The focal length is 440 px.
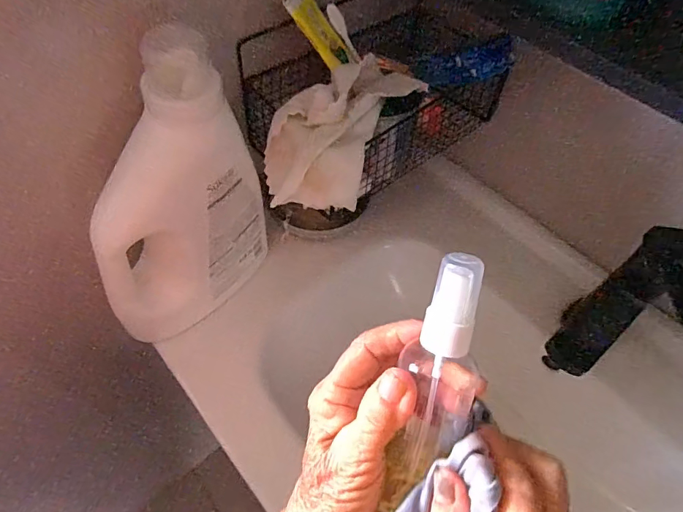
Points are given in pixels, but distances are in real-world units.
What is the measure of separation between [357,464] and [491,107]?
476mm

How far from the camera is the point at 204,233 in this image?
41.9cm

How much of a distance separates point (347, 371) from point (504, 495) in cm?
9.2

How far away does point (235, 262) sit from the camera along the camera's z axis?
1.636 ft

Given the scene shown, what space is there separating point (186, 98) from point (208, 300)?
233mm

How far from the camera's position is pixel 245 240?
0.493 meters

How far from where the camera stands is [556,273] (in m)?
0.576

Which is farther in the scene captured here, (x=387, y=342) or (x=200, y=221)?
(x=200, y=221)

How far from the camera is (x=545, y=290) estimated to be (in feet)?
1.905

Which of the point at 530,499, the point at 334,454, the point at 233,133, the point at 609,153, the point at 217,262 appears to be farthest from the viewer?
the point at 609,153

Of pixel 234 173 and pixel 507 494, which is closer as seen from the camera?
pixel 507 494

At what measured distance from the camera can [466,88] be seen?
546 mm

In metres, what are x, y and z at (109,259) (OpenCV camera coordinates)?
(-0.199, 0.003, 0.376)

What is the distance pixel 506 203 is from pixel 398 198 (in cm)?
14.7

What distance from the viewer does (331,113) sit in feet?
1.315

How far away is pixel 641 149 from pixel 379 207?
0.308 m

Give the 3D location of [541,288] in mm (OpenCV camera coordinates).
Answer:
(265, 43, 582)

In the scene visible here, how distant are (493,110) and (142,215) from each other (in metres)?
0.425

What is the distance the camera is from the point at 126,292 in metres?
0.429

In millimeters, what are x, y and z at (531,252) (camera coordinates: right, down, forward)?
(253, -4, 585)

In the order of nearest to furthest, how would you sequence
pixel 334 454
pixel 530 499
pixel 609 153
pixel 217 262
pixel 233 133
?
pixel 530 499
pixel 334 454
pixel 233 133
pixel 217 262
pixel 609 153

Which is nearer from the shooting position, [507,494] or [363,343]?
[507,494]

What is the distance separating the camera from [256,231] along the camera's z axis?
1.657 ft
